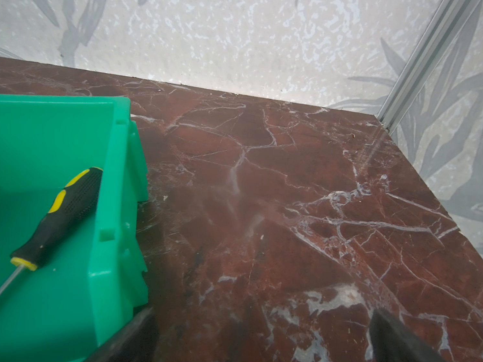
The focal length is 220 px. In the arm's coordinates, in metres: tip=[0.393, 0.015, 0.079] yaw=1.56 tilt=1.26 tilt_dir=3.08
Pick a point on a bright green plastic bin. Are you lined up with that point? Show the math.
Bright green plastic bin: at (31, 140)
Where the gripper would land, going straight down: (242, 357)
Gap right in the picture ≈ -0.173 m
Gap up in the picture ≈ 0.116 m
Picture right, in the arm's axes = (cos(yaw), sin(yaw)) = (cos(1.56), sin(1.56)) = (0.011, 1.000)
Picture up, in the arm's axes = (-sin(yaw), cos(yaw)) = (-1.000, 0.011)
Move = gap right × picture right + gap up × picture up = -0.173 × (0.011, 1.000) + 0.116 × (-1.000, 0.011) = (-0.118, -0.172) m
Goal = tip + move = (0.393, 0.015) + (-0.118, -0.172) = (0.275, -0.157) m
Length of the move = √((-0.118)² + (-0.172)²) = 0.209 m
Lined up (within 0.02 m)? 0.209 ≥ 0.02, so no
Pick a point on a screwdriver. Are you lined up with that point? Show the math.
Screwdriver: at (74, 204)
Where the gripper would land, going straight down: (242, 357)
Gap right in the picture ≈ -0.139 m
Gap up in the picture ≈ 0.086 m
Picture right, in the arm's axes = (cos(yaw), sin(yaw)) = (cos(1.56), sin(1.56)) = (0.011, 1.000)
Picture up, in the arm's axes = (-sin(yaw), cos(yaw)) = (-1.000, 0.011)
Move = gap right × picture right + gap up × picture up = -0.139 × (0.011, 1.000) + 0.086 × (-1.000, 0.011) = (-0.088, -0.138) m
Goal = tip + move = (0.393, 0.015) + (-0.088, -0.138) = (0.305, -0.123) m
Length of the move = √((-0.088)² + (-0.138)²) = 0.164 m
Lined up (within 0.02 m)? 0.164 ≥ 0.02, so no
